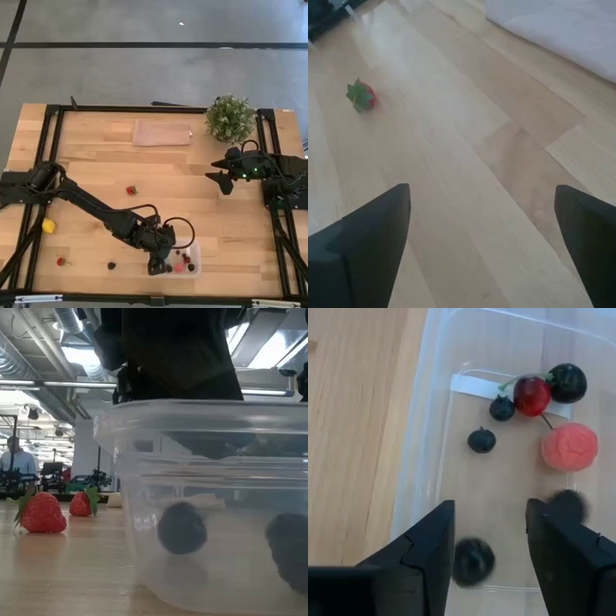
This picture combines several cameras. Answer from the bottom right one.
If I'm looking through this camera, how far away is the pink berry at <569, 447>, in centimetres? Around 16 cm
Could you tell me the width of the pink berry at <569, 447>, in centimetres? Around 3 cm
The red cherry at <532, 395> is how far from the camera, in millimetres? Around 160 mm
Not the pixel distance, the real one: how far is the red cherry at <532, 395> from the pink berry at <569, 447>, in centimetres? Around 4 cm
